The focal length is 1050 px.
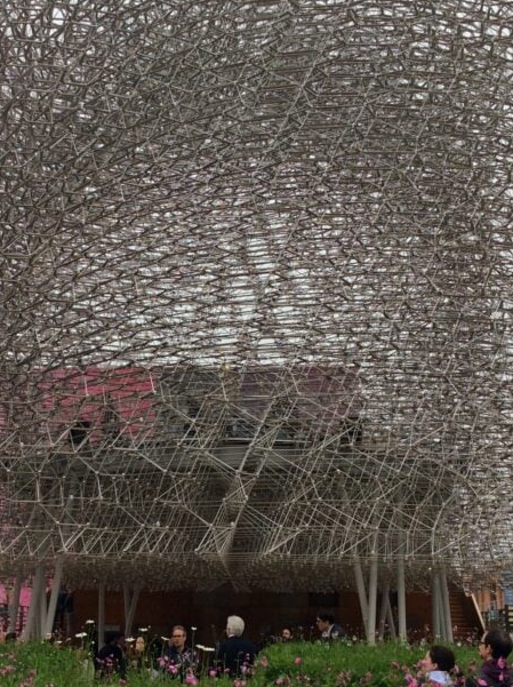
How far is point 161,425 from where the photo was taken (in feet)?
76.6

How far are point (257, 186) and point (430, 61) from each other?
484 centimetres

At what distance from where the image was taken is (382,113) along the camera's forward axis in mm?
24388

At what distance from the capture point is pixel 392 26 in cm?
2486

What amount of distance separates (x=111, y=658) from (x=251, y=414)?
14.2 meters

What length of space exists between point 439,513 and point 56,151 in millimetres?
12004

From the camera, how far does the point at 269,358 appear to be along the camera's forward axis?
23.9m

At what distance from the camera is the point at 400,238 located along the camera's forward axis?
940 inches

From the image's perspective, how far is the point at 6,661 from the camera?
9930mm

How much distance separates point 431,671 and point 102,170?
1726 centimetres

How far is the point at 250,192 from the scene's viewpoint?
23111 mm

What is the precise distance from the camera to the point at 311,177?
2377 cm

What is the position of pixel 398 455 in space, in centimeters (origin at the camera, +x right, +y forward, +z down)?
(320, 2361, 253)

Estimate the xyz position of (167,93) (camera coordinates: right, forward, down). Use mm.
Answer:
(-1960, 23248, -5477)

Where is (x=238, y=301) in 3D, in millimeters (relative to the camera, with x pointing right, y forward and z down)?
(-410, 23389, -935)

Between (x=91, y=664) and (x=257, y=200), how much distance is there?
601 inches

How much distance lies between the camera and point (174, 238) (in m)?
23.5

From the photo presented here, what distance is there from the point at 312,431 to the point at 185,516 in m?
4.35
